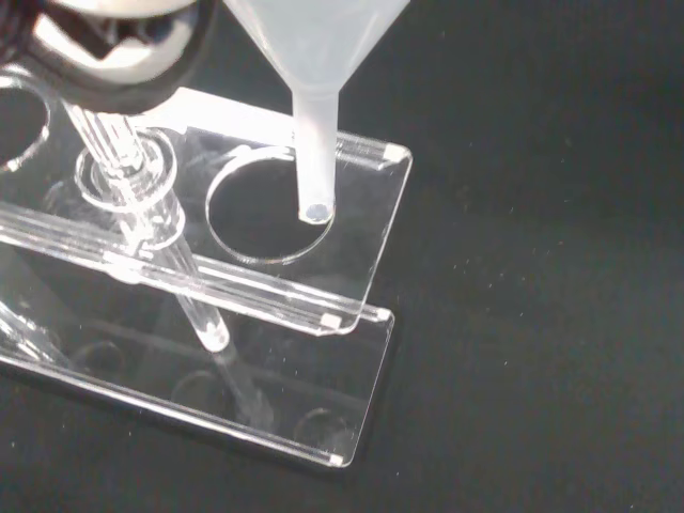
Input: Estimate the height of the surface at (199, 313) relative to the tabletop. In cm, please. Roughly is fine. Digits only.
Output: 5
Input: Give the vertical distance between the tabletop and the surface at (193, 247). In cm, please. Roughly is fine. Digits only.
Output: 18
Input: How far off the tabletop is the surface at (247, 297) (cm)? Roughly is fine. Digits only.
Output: 17
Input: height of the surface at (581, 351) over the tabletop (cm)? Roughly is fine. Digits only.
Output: 0
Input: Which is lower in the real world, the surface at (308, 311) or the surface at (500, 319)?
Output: surface at (500, 319)
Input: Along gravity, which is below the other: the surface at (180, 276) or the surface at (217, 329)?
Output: surface at (217, 329)
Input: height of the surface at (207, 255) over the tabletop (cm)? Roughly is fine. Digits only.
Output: 18
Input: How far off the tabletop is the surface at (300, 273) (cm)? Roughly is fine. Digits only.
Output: 18
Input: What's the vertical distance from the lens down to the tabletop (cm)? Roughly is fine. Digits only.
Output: 37
